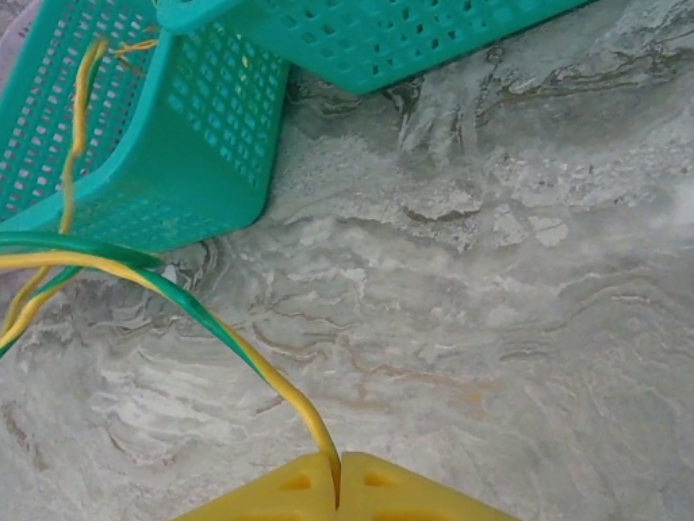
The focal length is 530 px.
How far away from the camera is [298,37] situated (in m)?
0.231

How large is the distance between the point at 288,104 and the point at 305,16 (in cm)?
13.6

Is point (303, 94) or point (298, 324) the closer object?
point (298, 324)

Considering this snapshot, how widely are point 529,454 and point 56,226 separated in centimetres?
23.6

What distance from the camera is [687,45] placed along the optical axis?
20.3cm

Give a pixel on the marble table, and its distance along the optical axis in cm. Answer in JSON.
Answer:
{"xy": [548, 309], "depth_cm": 19.4}

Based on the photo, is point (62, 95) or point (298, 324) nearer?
point (298, 324)

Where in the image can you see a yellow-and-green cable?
(211, 326)

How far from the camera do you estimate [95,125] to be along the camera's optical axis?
48.1 centimetres

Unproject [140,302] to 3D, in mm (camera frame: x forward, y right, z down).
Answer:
(372, -148, 30)

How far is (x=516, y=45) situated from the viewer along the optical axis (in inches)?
9.99

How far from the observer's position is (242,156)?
0.302 m

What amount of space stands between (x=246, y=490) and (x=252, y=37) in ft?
0.673

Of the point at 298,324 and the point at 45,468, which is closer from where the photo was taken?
the point at 298,324

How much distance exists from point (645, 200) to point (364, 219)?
126 mm

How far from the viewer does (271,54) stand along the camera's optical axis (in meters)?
0.334

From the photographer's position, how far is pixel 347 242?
0.886 ft

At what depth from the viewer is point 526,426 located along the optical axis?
7.17 inches

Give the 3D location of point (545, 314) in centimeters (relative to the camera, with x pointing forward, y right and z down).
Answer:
(19.4, 7.3, 2.0)
